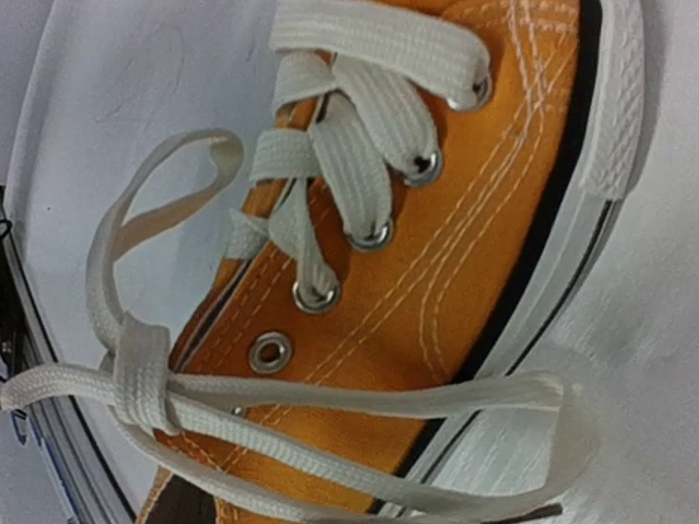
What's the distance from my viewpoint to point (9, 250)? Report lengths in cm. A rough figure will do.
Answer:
50
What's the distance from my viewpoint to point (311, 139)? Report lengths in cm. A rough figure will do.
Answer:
10
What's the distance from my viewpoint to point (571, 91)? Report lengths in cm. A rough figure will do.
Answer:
9
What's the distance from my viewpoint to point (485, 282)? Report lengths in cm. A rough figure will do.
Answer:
10
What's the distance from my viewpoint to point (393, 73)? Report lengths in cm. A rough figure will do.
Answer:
9
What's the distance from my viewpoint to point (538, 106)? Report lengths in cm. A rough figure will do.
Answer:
9
